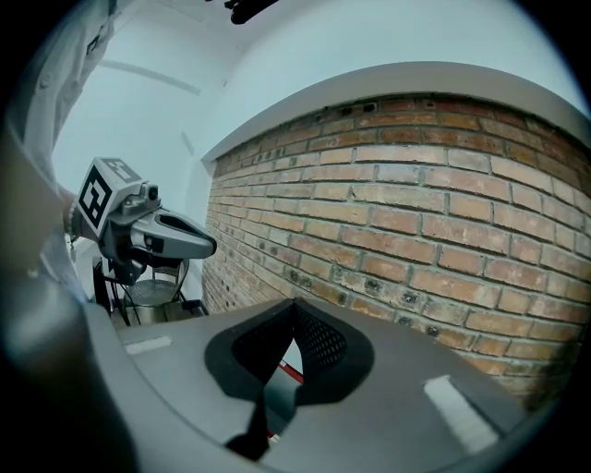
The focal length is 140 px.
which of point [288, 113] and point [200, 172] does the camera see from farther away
point [200, 172]
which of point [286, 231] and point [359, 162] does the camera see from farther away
point [286, 231]
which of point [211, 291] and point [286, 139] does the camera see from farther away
point [211, 291]
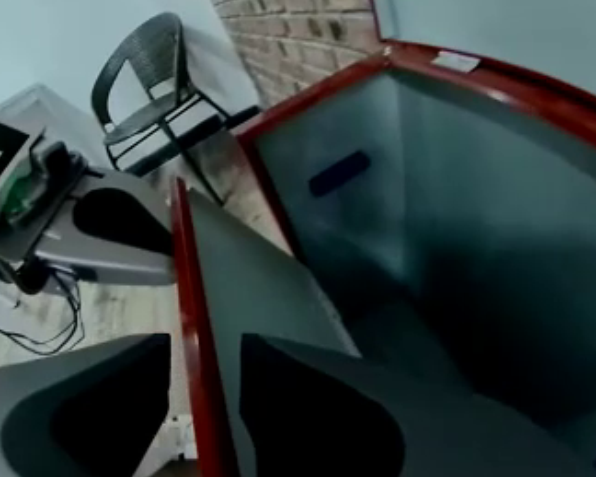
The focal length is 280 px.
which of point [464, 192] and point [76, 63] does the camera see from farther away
point [76, 63]
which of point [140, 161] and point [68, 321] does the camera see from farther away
point [140, 161]
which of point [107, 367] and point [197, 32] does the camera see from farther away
point [197, 32]
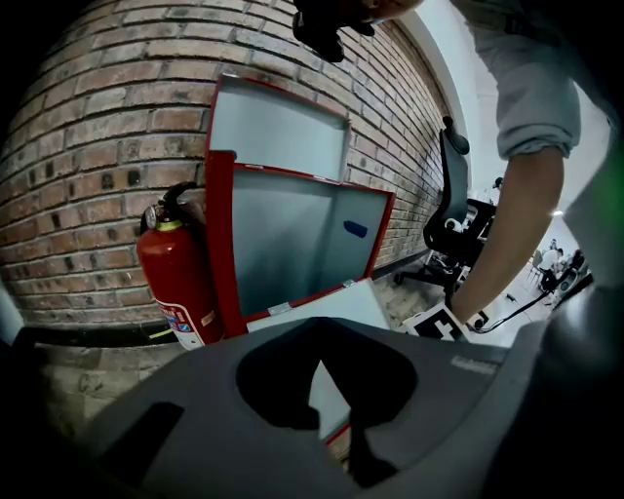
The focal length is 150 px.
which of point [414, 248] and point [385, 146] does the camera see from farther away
point [414, 248]
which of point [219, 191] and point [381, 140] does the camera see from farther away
point [381, 140]
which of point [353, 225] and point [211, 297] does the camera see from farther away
point [353, 225]
